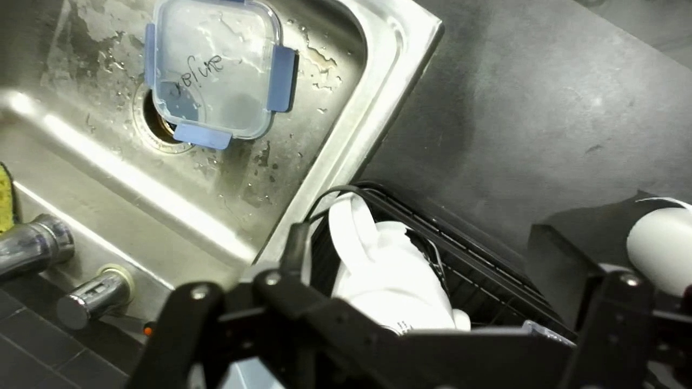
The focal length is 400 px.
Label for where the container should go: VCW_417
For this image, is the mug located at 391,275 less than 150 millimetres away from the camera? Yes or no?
No.

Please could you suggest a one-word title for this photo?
Dishes

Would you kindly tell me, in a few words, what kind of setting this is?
A kitchen sink area

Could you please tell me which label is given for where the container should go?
The container should go to the place labelled VCW_417.

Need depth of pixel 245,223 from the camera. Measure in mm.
585 millimetres.

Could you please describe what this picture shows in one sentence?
A clear container with blue clips sits in a wet metal sink, next to a black rack holding white mugs on a dark grey counter, with parts of a black gripper in the foreground.

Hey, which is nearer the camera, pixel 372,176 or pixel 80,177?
Going with pixel 372,176.

